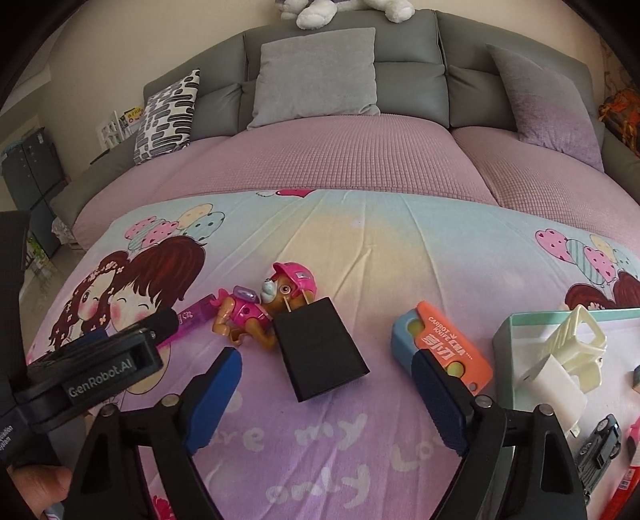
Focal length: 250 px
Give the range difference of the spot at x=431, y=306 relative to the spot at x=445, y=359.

Around 2.6 cm.

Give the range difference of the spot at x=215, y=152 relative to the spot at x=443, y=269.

Around 35.7 cm.

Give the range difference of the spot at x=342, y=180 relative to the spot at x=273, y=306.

Around 17.7 cm.

